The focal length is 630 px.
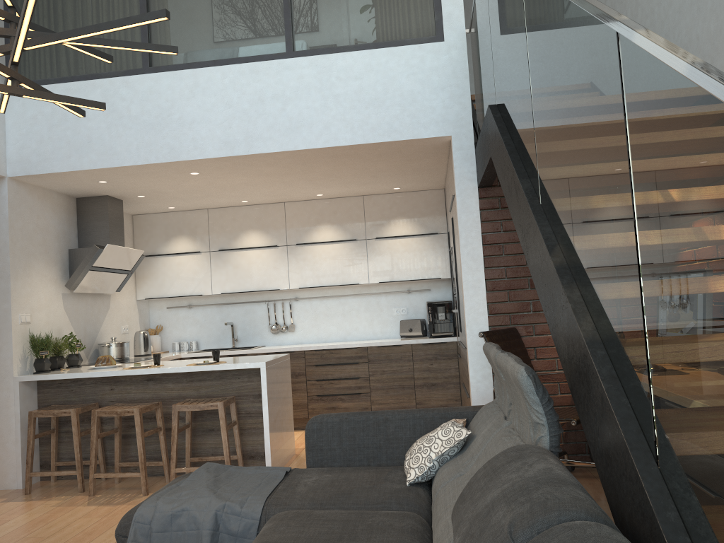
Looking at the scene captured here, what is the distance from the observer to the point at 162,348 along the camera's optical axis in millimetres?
7179

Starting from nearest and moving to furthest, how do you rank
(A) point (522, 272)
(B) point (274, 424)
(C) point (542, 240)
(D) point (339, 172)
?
(C) point (542, 240)
(A) point (522, 272)
(B) point (274, 424)
(D) point (339, 172)

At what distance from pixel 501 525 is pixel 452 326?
5.07 metres

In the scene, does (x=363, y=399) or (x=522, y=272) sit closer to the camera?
(x=522, y=272)

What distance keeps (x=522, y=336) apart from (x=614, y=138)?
314 cm

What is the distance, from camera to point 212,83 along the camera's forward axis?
187 inches

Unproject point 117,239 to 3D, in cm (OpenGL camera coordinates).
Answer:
(-232, 31, -595)

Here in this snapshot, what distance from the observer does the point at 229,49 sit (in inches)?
189

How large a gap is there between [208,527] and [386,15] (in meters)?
3.74

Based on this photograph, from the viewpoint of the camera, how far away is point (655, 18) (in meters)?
4.11

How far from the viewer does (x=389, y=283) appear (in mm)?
6750

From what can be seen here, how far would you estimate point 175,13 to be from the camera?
487 cm

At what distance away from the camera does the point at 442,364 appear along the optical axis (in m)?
6.25

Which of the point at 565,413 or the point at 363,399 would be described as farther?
the point at 363,399

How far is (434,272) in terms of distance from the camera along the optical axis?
21.6 ft

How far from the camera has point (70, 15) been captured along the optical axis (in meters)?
4.97

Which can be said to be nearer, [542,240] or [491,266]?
[542,240]

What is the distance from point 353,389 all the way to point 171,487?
358 centimetres

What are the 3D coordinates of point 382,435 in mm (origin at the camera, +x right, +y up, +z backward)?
(103, -833, -3190)

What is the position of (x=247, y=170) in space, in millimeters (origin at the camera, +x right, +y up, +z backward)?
(-956, 839, -5218)

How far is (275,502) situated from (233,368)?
210cm

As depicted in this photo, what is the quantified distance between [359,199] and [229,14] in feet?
8.02

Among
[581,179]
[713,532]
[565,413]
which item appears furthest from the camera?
[565,413]
